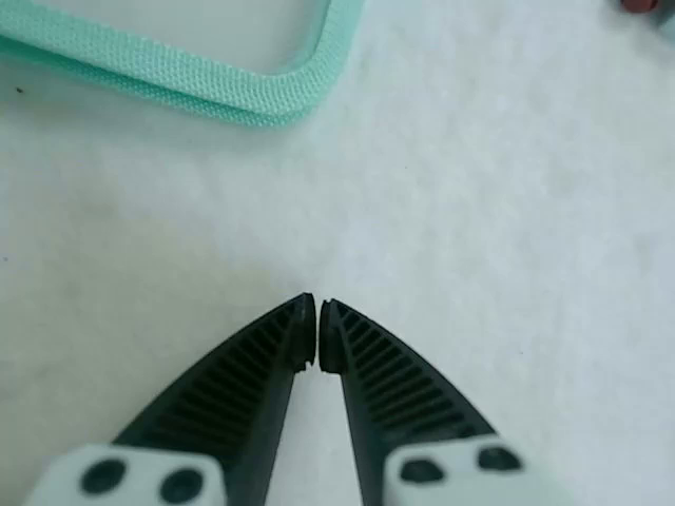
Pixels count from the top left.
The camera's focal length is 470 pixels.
### What's the camera depth reading for the spot at 205,233?
(a) 32.1cm
(b) 8.3cm
(c) 16.3cm
c

### What's the camera depth reading for the spot at 44,290?
(a) 8.5cm
(b) 15.2cm
b

### What's the camera depth reading for the spot at 84,277?
(a) 15.4cm
(b) 9.2cm
(c) 25.9cm
a

### What's the camera depth reading for the spot at 341,119?
(a) 17.9cm
(b) 31.8cm
a

